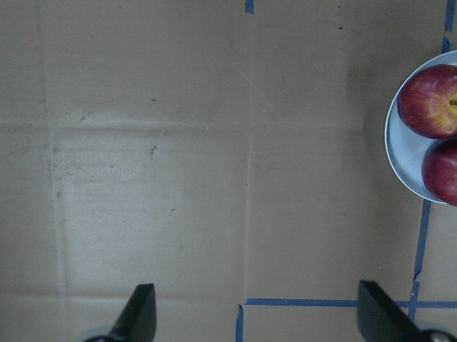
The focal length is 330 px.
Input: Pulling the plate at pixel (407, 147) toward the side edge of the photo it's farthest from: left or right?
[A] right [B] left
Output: B
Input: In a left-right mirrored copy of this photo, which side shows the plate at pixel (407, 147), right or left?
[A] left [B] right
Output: A
